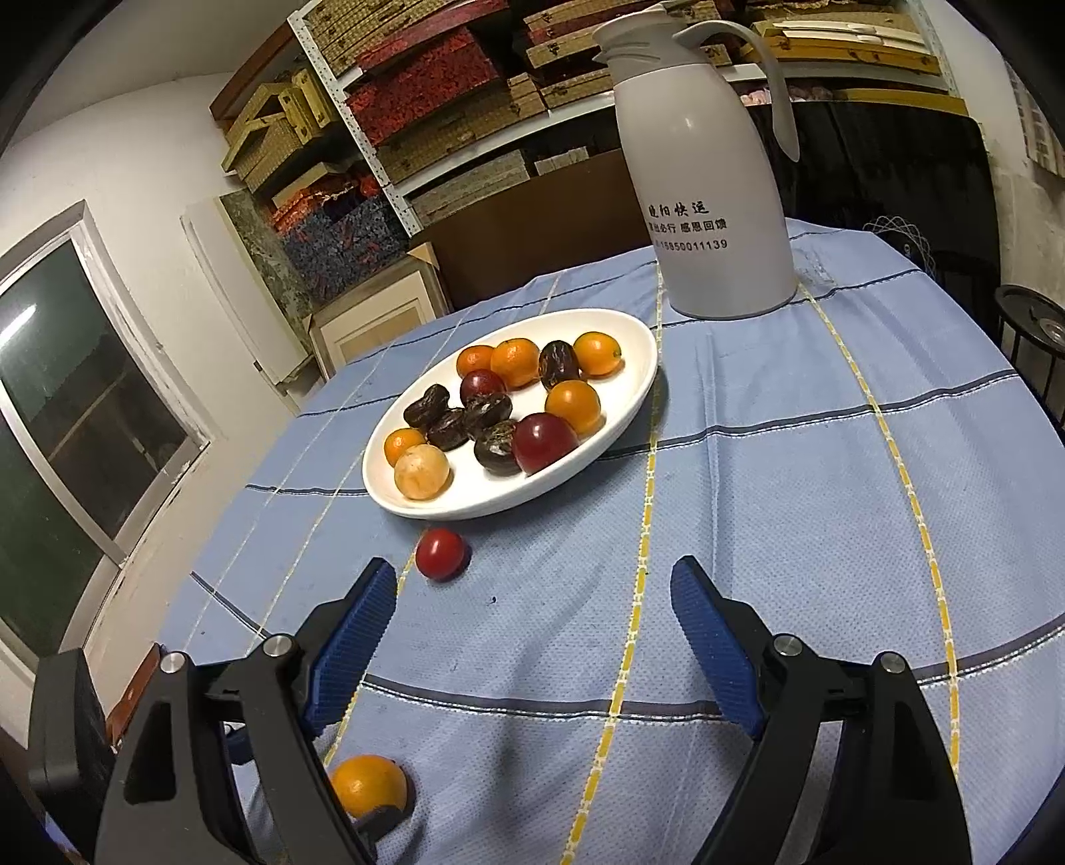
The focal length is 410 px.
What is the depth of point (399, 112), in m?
0.790
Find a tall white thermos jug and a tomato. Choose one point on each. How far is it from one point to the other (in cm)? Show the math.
Tall white thermos jug: at (702, 173), depth ≈ 25.1 cm
Tomato: at (439, 554), depth ≈ 23.3 cm
Gap across the image ≈ 34.0 cm
Depth gap = 25.1 − 23.3 = 1.8 cm
Distance = √(gap across the image² + depth gap²) = √(34.0² + 1.8²) = 34.0 cm
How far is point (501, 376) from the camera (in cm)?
35.5
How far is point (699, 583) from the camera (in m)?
0.098
